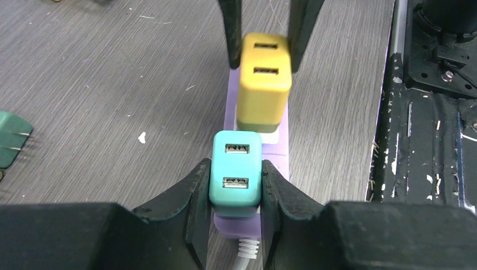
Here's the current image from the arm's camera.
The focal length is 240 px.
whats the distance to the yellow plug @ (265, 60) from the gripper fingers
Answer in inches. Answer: Distance is 2.5in.
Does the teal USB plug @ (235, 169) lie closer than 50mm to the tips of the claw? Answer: Yes
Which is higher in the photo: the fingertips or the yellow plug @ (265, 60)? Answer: The yellow plug @ (265, 60) is higher in the photo.
